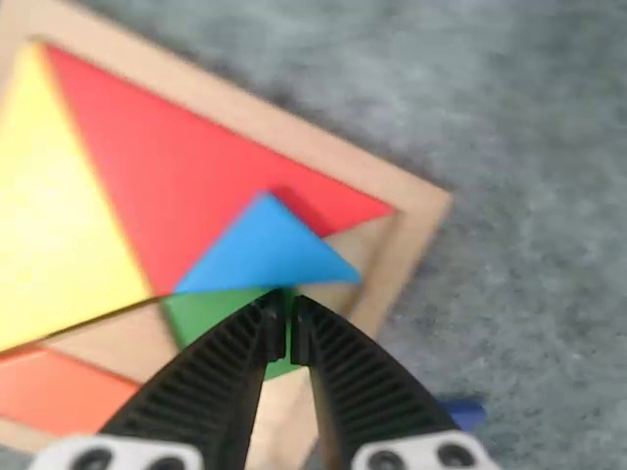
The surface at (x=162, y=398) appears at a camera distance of 0.087 m.
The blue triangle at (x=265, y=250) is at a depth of 0.123 m.
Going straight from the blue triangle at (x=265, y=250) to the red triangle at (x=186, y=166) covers 0.031 m.
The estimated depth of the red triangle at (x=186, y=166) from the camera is 0.119 m.
